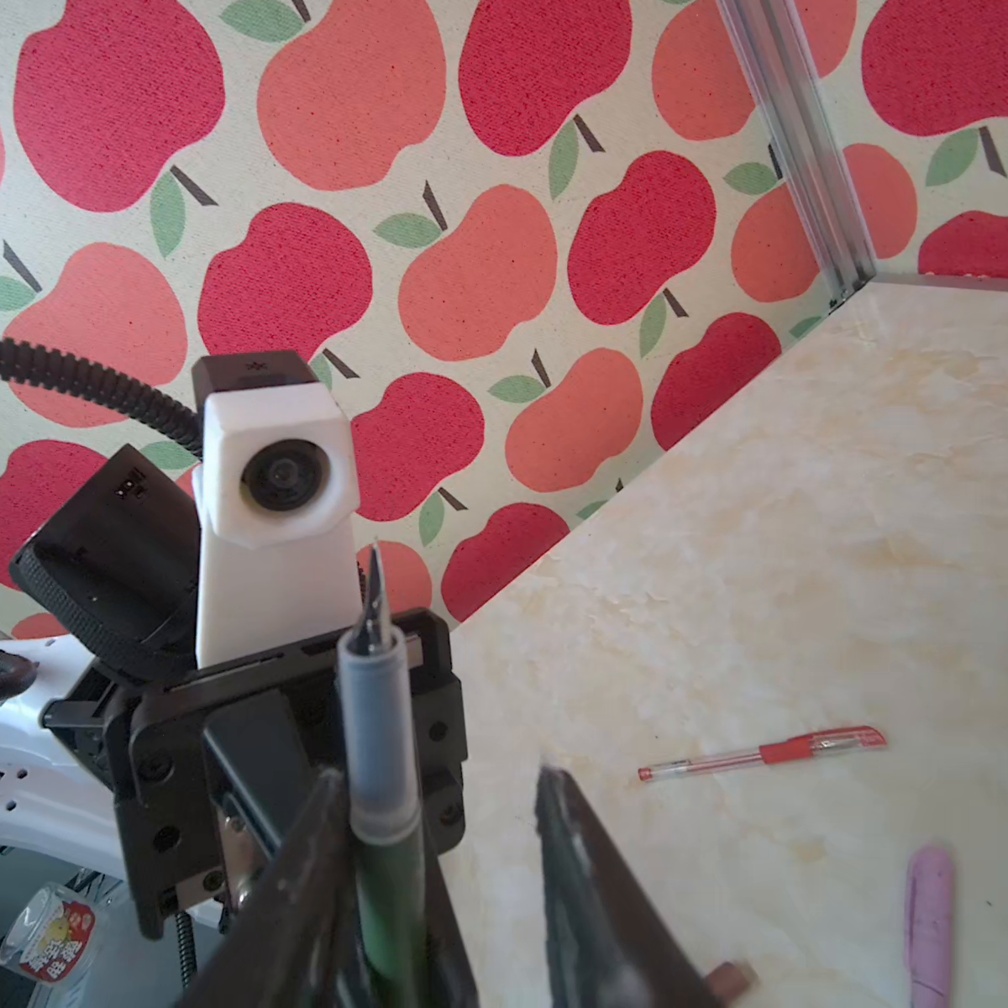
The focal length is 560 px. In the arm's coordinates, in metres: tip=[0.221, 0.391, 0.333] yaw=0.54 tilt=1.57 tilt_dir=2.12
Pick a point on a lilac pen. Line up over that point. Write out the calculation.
Lilac pen: pixel (929, 925)
Going straight down, the gripper lands at: (434, 801)
Error right in the picture ≈ 0.067 m
Error up in the picture ≈ 0.085 m, after correcting for the viewing angle (in raw pixels, the point is below the landing spot)
Picture right, in the arm's axes = (cos(yaw), sin(yaw)) = (cos(0.54), sin(0.54)) = (0.858, 0.514)
Picture up, in the arm's axes = (-sin(yaw), cos(yaw)) = (-0.514, 0.858)
Move = error right × picture right + error up × picture up = 0.067 × (0.858, 0.514) + 0.085 × (-0.514, 0.858) = (0.014, 0.107) m
Target = tip + move = (0.221, 0.391) + (0.014, 0.107) = (0.235, 0.498) m
Length of the move = √(0.014² + 0.107²) = 0.108 m
Lined up to begin with (within 0.02 m)? 0.108 ≥ 0.02, so no
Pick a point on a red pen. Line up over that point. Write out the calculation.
Red pen: pixel (761, 753)
Going straight down, the gripper lands at: (434, 801)
Error right in the picture ≈ 0.039 m
Error up in the picture ≈ 0.187 m
Picture right, in the arm's axes = (cos(yaw), sin(yaw)) = (cos(0.54), sin(0.54)) = (0.858, 0.514)
Picture up, in the arm's axes = (-sin(yaw), cos(yaw)) = (-0.514, 0.858)
Move = error right × picture right + error up × picture up = 0.039 × (0.858, 0.514) + 0.187 × (-0.514, 0.858) = (-0.063, 0.180) m
Target = tip + move = (0.221, 0.391) + (-0.063, 0.180) = (0.158, 0.571) m
Length of the move = √((-0.063)² + 0.180²) = 0.191 m
Lined up to begin with (within 0.02 m)? 0.191 ≥ 0.02, so no
